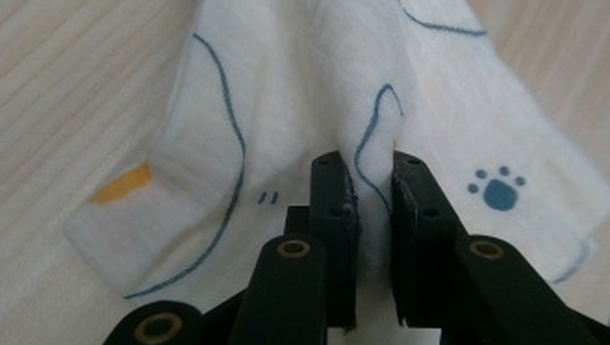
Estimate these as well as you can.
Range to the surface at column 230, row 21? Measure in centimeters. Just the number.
10.9
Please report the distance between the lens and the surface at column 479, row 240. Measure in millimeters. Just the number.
73
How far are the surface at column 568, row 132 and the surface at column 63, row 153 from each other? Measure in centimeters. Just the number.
16.8
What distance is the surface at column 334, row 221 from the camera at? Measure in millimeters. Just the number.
75
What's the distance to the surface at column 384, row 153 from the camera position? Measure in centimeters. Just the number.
9.4
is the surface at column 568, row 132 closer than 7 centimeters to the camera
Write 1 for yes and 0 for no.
0
